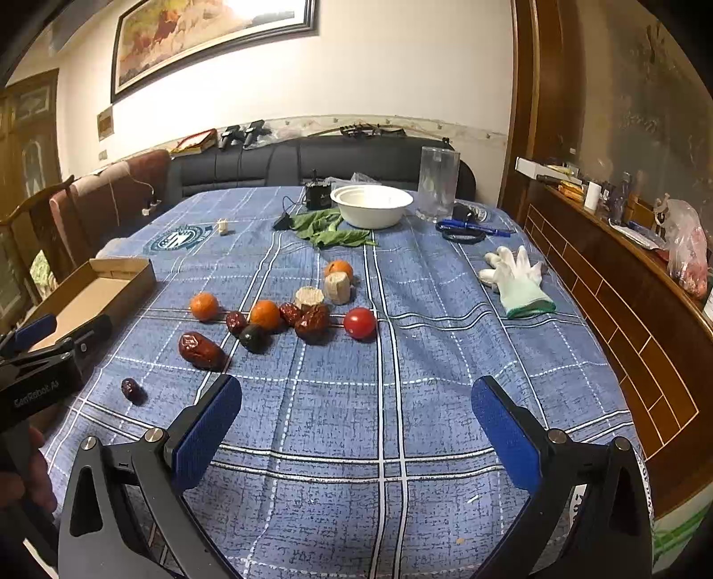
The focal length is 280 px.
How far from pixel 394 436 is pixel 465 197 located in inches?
52.27

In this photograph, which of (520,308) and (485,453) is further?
(520,308)

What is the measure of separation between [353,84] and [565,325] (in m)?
1.538

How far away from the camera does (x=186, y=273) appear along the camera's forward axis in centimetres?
34.8

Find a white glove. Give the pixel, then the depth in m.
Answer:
(517,276), 0.307 m

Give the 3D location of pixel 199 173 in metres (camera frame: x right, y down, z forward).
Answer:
(-0.900, -0.724, 1.301)

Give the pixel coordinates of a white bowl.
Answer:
(372, 205)

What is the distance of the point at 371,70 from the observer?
111.9 centimetres

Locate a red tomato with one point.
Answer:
[360, 322]

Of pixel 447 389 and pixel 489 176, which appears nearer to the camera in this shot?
pixel 447 389

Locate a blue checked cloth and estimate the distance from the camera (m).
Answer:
(401,401), 0.202 m

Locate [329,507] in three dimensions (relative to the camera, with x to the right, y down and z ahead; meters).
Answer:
(-0.015, 0.130, 0.133)

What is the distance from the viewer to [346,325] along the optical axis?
252mm

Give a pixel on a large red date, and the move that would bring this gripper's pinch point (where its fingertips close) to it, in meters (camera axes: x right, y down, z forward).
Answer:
(200, 350), offset (-0.135, 0.010, 0.081)

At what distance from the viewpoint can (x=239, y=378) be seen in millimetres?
214

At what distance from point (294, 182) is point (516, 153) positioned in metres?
1.115

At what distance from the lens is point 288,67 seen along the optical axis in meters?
1.132

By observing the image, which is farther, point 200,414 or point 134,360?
point 134,360

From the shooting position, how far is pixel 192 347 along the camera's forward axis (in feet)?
0.686

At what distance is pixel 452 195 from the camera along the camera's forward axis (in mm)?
488

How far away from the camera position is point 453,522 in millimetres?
121

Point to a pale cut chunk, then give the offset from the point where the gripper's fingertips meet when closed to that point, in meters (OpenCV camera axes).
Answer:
[337, 288], offset (-0.019, -0.045, 0.159)

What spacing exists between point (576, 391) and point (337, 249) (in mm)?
358
